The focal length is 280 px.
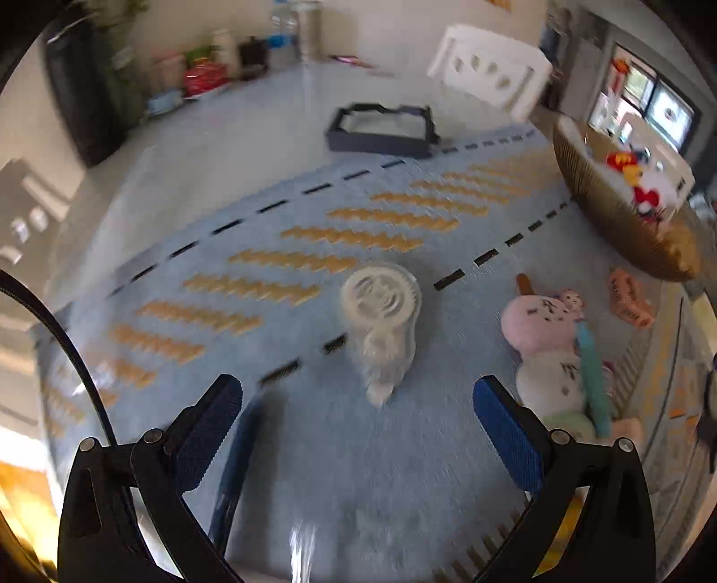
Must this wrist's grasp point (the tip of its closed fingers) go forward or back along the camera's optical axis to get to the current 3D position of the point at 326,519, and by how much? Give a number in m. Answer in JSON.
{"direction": "back", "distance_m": 0.029}

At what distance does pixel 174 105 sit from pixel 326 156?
0.45 metres

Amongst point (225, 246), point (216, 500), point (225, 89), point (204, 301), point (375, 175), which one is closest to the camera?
point (216, 500)

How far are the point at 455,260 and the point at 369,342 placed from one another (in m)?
0.09

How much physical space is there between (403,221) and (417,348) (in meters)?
0.10

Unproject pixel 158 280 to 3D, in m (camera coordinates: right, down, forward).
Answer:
(-0.147, -0.014, 0.167)

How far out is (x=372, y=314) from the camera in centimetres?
15.0

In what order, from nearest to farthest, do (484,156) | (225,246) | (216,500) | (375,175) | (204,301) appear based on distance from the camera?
(216,500)
(204,301)
(225,246)
(375,175)
(484,156)

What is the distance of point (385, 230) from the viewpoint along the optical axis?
191 mm

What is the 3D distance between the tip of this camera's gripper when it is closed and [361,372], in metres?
0.01

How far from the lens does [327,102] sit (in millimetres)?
332

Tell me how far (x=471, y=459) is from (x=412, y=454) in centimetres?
3.3

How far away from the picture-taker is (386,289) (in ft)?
0.52

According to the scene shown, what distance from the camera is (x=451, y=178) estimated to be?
22.9 cm

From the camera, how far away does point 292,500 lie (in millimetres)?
106

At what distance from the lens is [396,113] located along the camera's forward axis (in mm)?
305

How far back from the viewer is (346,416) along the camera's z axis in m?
0.13

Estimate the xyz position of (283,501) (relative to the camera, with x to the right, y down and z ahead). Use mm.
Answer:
(-35, 99, 105)

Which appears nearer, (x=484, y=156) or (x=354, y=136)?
(x=354, y=136)

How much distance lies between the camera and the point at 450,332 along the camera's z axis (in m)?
0.15

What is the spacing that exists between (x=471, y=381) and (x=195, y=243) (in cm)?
21.3

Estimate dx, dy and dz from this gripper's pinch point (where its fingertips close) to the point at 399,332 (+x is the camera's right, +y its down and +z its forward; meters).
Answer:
(0.024, -0.017, 0.016)

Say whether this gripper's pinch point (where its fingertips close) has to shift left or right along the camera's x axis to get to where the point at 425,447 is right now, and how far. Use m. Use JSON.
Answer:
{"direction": "right", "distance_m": 0.035}

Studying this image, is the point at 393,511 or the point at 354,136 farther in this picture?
the point at 354,136

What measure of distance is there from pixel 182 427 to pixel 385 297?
0.393 feet

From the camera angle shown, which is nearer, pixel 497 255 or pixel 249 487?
pixel 249 487

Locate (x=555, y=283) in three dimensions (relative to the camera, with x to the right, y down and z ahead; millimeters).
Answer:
(155, -13, 173)
